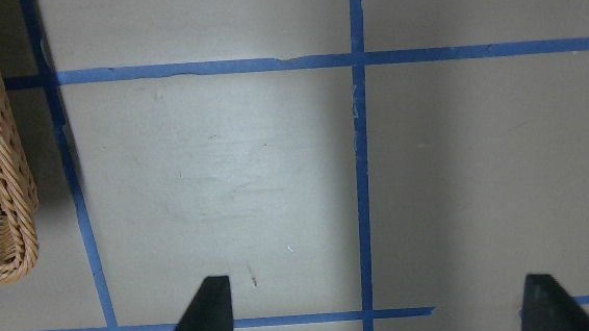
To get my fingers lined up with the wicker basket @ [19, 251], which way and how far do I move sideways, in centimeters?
24.5 cm left, approximately.
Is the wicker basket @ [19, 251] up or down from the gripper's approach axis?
It's down.
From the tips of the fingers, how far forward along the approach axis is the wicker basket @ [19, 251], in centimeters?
Looks like 17.2 cm.
